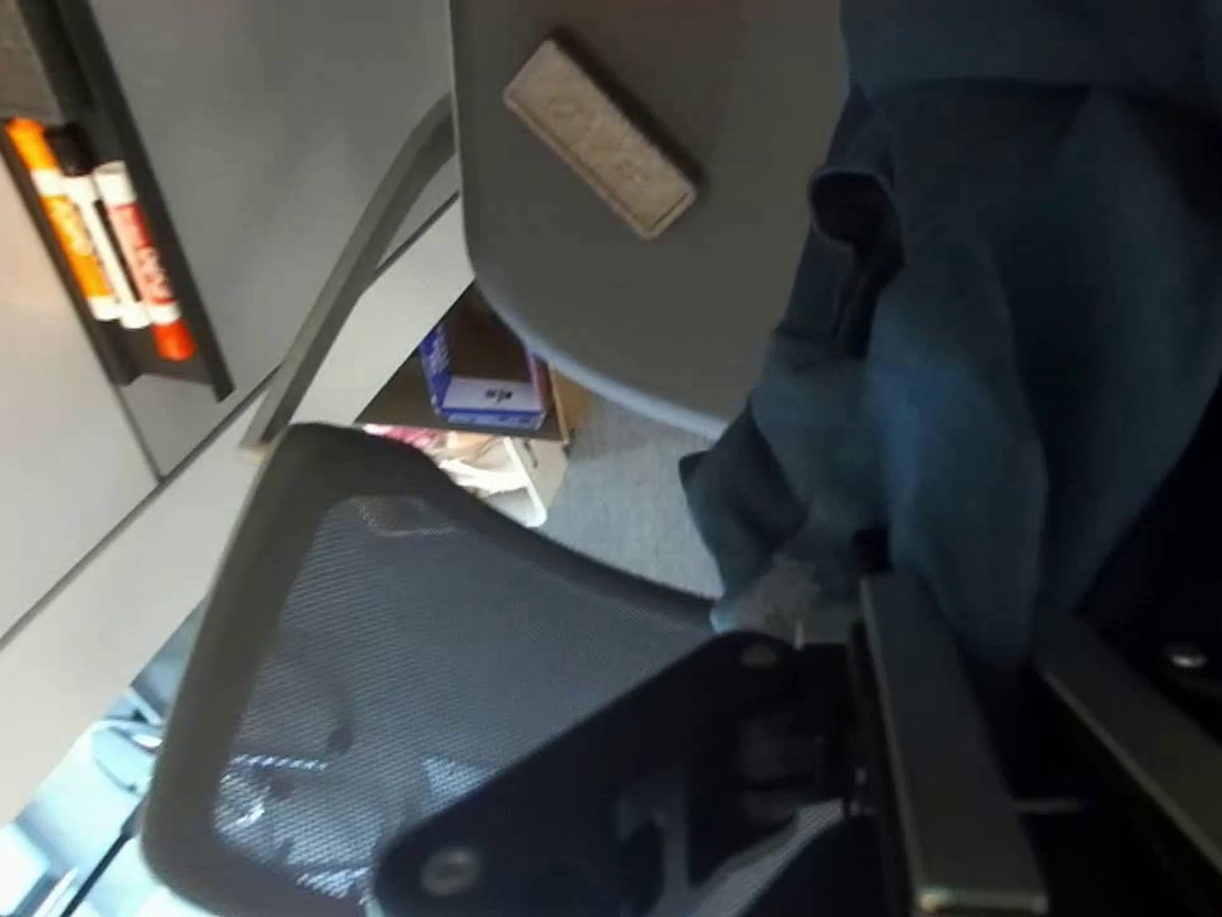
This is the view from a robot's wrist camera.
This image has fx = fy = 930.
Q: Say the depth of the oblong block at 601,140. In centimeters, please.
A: 58.2 cm
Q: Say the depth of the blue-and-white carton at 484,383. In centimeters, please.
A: 150.2 cm
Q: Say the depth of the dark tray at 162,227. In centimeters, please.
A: 52.5 cm
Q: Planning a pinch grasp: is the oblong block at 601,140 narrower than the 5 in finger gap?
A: Yes
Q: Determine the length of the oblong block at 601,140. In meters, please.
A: 0.129 m
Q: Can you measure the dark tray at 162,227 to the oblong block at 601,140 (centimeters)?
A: 25.5 cm
